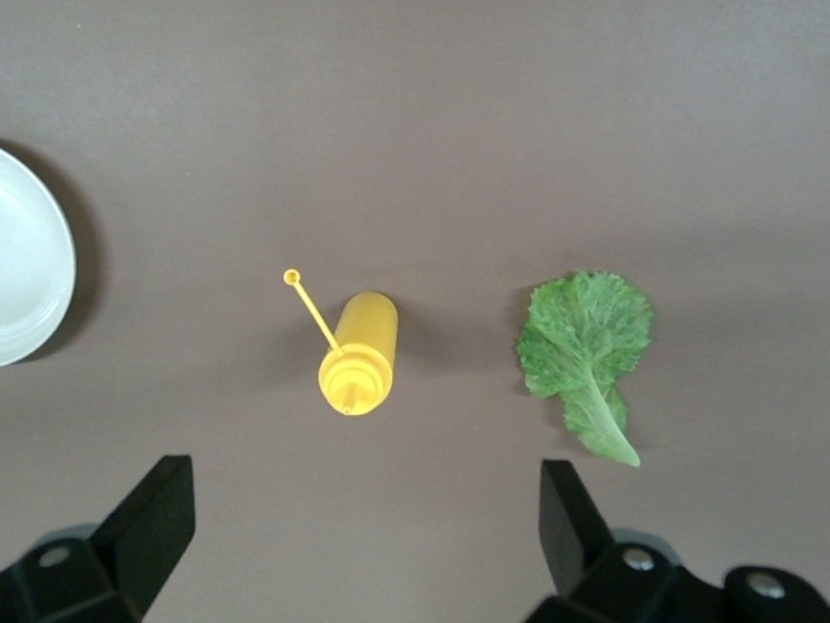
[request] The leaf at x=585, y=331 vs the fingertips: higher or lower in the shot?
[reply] higher
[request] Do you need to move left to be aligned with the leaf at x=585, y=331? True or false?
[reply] false
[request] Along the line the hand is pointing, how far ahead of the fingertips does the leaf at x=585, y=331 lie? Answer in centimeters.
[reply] 32.8 cm
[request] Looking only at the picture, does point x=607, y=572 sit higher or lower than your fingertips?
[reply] lower
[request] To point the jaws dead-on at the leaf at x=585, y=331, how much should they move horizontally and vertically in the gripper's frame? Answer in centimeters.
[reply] 16.0 cm to the right, then 4.0 cm down
